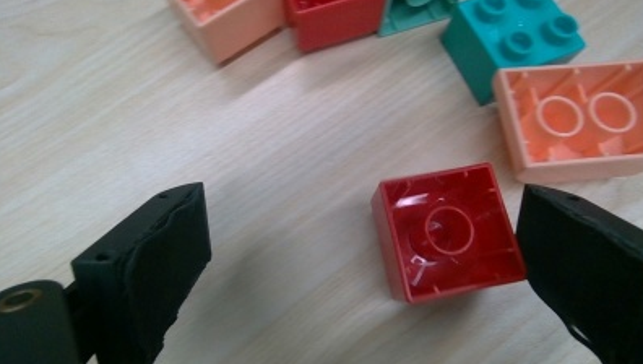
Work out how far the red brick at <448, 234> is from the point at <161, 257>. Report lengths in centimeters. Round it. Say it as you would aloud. Seven centimetres.
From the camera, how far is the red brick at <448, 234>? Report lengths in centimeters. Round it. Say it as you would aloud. Ten centimetres.
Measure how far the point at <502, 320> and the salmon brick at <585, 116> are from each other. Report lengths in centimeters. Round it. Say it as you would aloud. Seven centimetres.
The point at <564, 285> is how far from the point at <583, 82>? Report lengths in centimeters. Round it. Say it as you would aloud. Seven centimetres.
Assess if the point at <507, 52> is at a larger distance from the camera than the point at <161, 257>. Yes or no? Yes.
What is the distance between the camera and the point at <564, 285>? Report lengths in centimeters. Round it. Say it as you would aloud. Seven centimetres.
